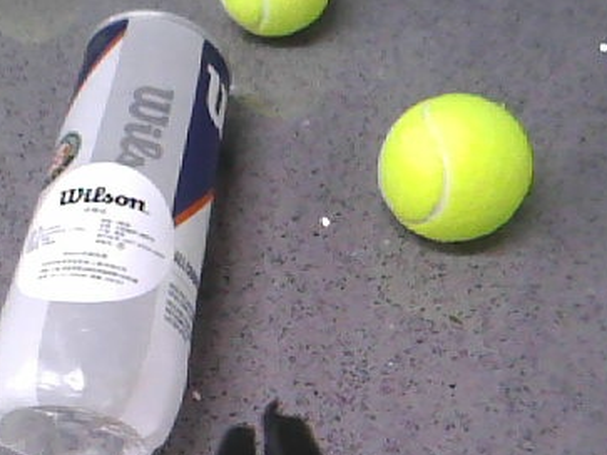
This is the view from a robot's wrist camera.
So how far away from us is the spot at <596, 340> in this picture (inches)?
Depth: 13.8 in.
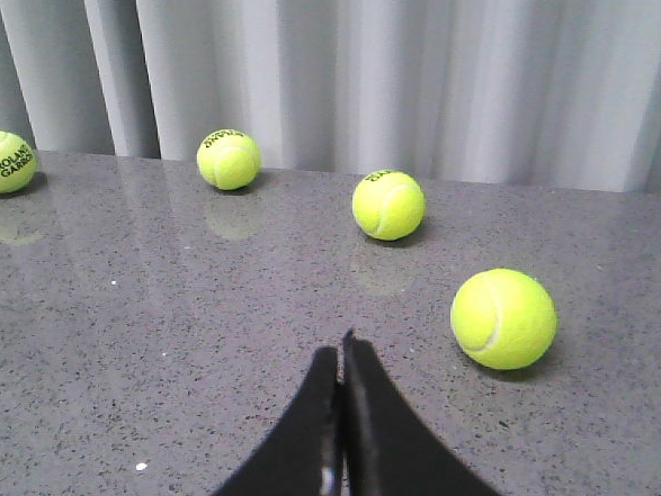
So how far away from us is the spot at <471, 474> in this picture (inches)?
Depth: 2.8 in.
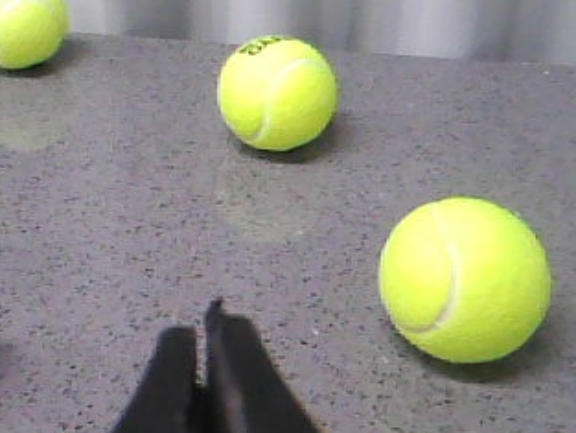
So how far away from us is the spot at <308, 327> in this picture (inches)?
Depth: 15.7 in.
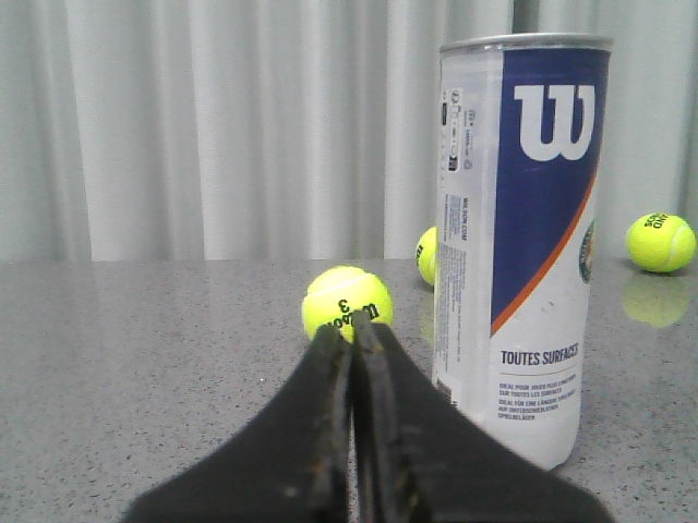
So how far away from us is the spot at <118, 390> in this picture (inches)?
Depth: 14.0 in.
